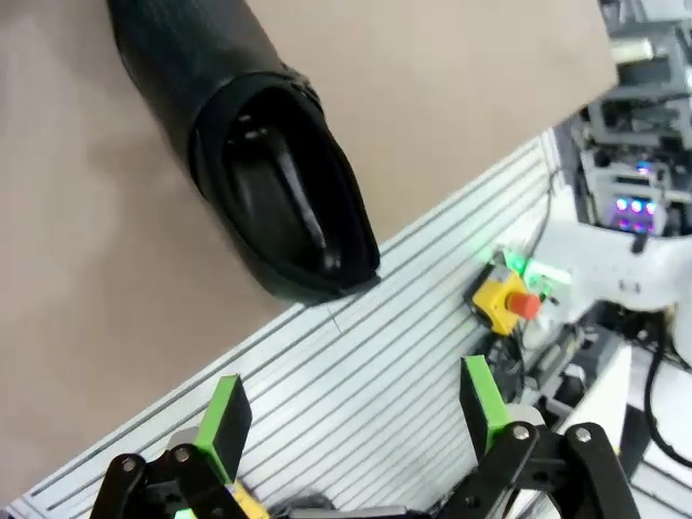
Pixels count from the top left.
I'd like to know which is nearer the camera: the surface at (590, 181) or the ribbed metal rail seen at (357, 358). the ribbed metal rail seen at (357, 358)
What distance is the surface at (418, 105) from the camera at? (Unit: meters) about 0.315 m
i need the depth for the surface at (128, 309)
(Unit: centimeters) about 23.1 cm
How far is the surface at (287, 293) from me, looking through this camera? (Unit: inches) about 8.1 in
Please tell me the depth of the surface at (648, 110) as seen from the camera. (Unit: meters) about 1.786 m
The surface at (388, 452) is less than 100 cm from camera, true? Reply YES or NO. YES
